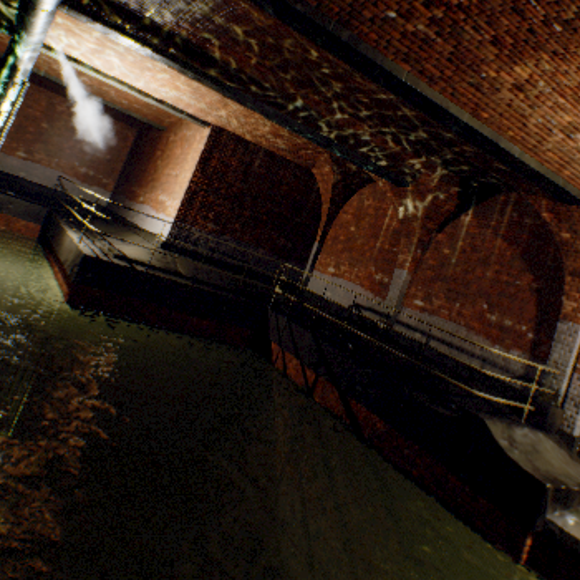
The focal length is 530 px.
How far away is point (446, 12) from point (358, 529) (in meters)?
8.89

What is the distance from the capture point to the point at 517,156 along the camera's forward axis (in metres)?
7.86

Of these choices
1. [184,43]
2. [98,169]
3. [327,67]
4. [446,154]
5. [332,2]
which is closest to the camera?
[332,2]

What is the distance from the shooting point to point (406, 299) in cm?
1398

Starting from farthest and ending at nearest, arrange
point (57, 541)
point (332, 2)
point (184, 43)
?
point (57, 541) > point (184, 43) > point (332, 2)

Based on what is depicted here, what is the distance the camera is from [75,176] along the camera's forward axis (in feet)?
76.8

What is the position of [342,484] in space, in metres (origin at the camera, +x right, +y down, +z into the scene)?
(1.07, 3.68, 11.03)

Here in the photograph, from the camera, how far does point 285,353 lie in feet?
45.7

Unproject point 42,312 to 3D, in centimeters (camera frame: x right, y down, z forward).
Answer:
(-652, 45, 1504)

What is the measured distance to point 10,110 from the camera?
12996 millimetres

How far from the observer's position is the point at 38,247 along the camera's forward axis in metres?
20.3

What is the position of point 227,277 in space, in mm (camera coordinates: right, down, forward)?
(-1828, -478, 16397)

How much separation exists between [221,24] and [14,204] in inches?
607

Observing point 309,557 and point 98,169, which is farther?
point 98,169

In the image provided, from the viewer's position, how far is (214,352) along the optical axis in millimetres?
14844

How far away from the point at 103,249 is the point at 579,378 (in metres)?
11.7

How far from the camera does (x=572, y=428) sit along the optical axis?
376 inches

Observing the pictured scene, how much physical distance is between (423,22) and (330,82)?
370cm

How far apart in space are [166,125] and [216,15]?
12.2 m

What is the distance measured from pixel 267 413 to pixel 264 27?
9.35 meters

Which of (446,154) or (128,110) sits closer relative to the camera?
(446,154)

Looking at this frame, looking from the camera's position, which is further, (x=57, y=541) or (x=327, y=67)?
(x=57, y=541)

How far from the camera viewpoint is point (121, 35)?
9406mm
